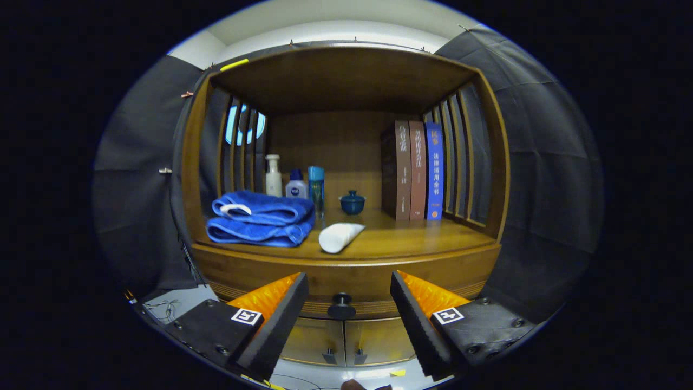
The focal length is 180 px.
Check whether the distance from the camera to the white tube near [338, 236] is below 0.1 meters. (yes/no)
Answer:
no
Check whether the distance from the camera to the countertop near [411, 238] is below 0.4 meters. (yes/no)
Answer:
yes
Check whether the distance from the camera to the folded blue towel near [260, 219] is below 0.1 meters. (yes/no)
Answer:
no
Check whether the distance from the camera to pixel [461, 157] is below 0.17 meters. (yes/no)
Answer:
no
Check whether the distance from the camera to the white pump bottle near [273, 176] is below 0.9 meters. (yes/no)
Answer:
yes
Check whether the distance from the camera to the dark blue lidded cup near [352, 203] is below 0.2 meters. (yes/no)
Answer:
no
